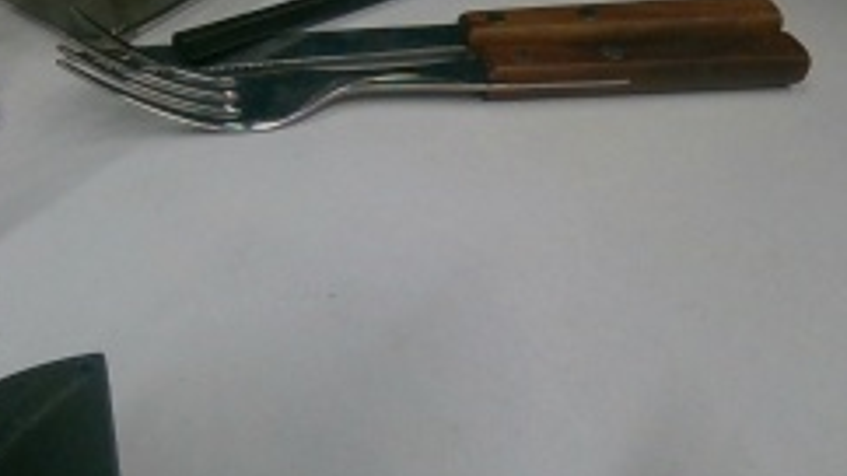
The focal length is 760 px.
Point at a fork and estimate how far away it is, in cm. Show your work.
Pixel: (211, 99)
Edges: (110, 88), (803, 77)
Size in pixels = √((803 − 110)² + (88 − 77)²) = 693 px
Real size ≈ 19.2 cm
Distance = focal length × real size / size in pixels = 760 × 19.2 / 693 = 21.1 cm
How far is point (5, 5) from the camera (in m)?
0.22
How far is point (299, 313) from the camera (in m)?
0.16
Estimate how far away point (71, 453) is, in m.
0.07
